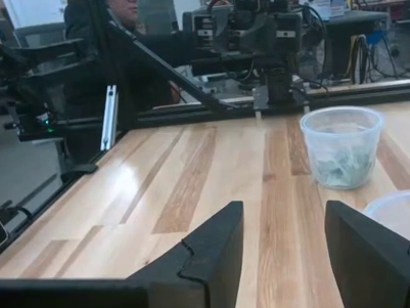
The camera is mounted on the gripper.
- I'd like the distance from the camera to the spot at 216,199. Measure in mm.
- Roughly 461 millimetres
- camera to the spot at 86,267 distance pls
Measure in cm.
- Roughly 38.6 centimetres
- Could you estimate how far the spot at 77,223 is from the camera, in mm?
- Roughly 476 millimetres
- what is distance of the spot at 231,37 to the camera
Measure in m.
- Roughly 0.554 metres
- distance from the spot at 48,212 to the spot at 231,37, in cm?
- Roughly 39.1 centimetres
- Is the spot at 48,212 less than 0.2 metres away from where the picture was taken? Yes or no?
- No
